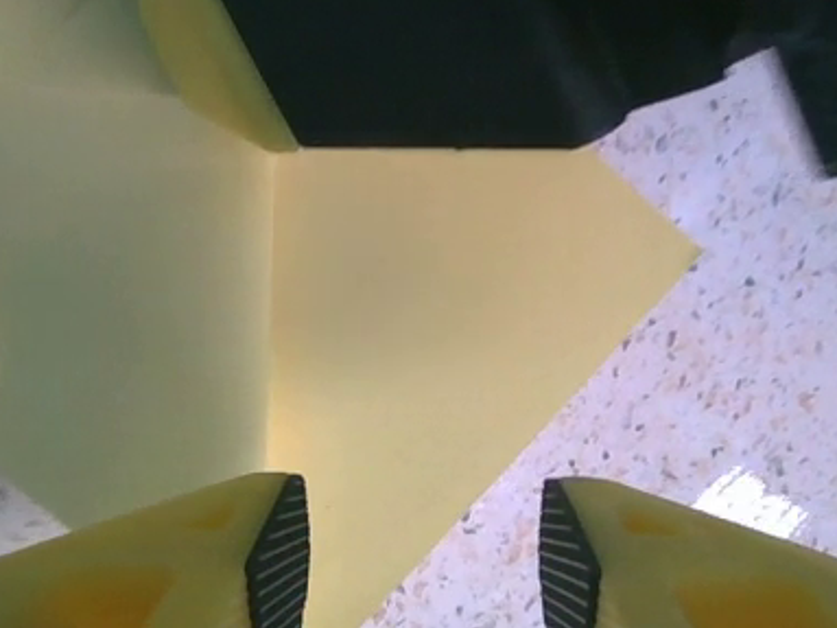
How far forward, along the gripper's axis, is the paper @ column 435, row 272 from the tips of the jaws?
=> Looks like 62 mm.
